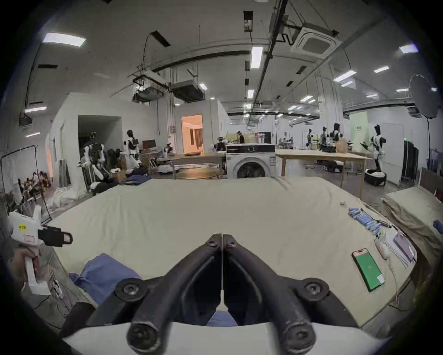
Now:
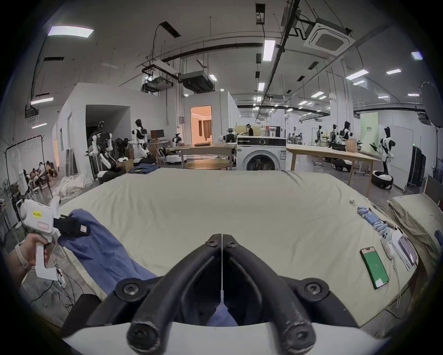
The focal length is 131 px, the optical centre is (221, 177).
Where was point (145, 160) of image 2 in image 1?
[137, 171]
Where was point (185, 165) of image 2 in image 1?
[177, 175]
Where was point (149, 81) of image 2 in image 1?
[140, 91]
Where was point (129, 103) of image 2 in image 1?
[121, 114]
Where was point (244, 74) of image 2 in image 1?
[234, 82]
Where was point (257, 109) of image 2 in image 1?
[248, 116]
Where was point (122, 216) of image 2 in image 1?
[114, 228]
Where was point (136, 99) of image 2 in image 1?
[127, 109]
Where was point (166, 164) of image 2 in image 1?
[158, 174]
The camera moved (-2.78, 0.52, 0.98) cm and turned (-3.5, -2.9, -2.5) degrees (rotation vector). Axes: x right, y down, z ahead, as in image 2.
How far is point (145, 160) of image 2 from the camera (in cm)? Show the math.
In image 1: (137, 171)
Lens distortion: too large to triangulate
Depth by eye ≈ 338.4 cm
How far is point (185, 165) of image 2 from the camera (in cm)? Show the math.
In image 1: (177, 175)
Lens distortion: small
Without the rotation = (177, 175) rotated by (3.5, 2.9, 2.5) degrees = (184, 165)
Shift in x = 184 − 185 = -1 px, too small to triangulate
Depth by eye ≈ 202.5 cm
